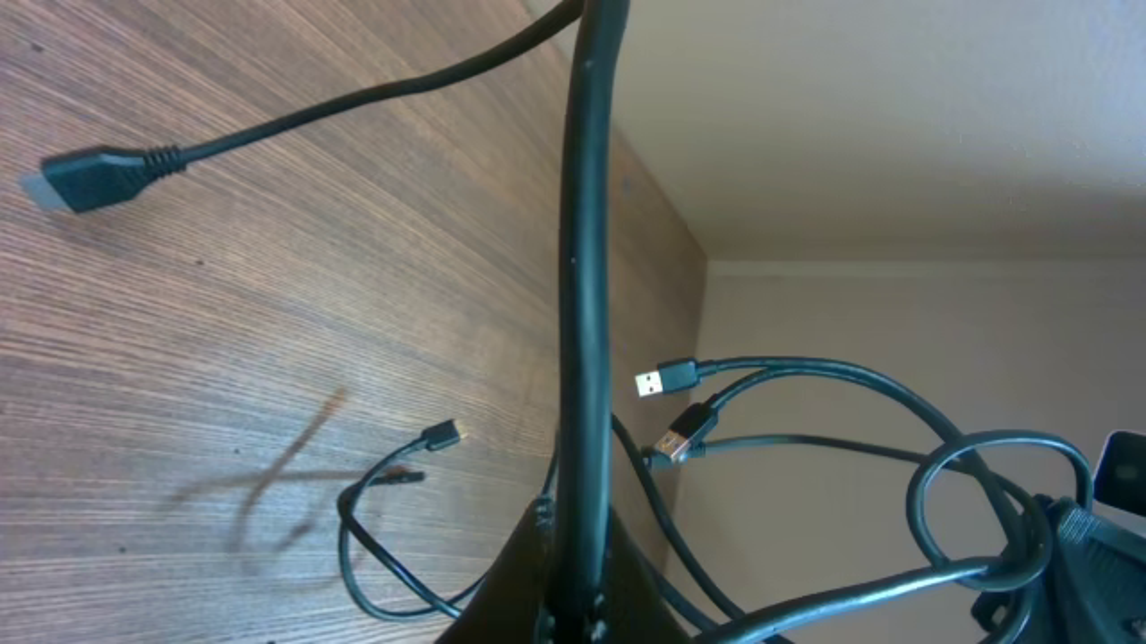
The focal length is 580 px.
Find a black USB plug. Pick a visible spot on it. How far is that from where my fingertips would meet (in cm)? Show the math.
Where the fingertips would meet: at (568, 528), depth ≈ 9.5 cm
Black USB plug: at (94, 177), depth ≈ 22.8 cm
Ahead = object depth - fingertip depth = 22.8 - 9.5 = 13.3 cm
Right of the fingertips ≈ -19.0 cm
Down from the fingertips ≈ -9.2 cm
Straight-line distance = √(ahead² + right² + down²) = √(13.3² + (-19.0)² + (-9.2)²) = 25.0 cm
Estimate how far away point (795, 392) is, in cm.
89.3
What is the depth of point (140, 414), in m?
0.271
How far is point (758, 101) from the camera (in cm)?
59.5
